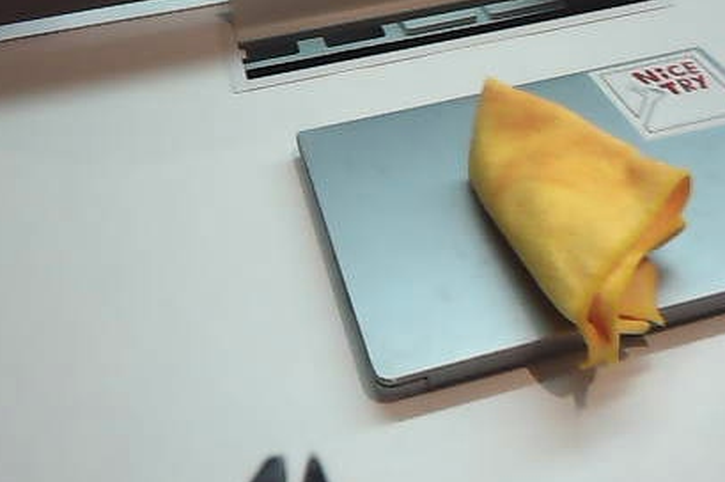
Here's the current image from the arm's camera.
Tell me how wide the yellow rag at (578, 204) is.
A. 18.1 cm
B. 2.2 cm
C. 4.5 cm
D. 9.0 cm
D
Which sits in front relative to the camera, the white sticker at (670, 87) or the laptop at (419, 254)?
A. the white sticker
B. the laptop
B
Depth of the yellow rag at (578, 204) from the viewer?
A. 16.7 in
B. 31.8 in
A
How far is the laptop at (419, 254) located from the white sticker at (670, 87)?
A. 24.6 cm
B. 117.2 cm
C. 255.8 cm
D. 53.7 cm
A
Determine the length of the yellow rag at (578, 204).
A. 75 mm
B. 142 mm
B
